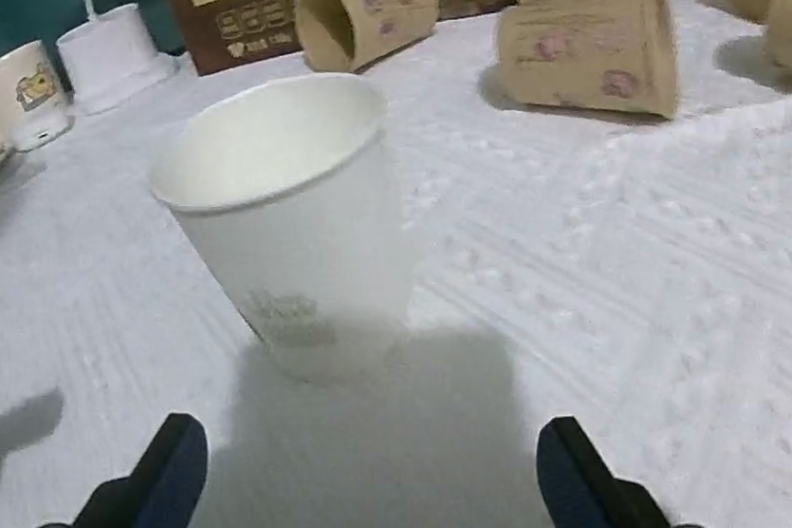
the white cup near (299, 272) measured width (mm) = 60
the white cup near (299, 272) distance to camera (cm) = 15.6
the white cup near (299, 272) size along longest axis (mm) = 96
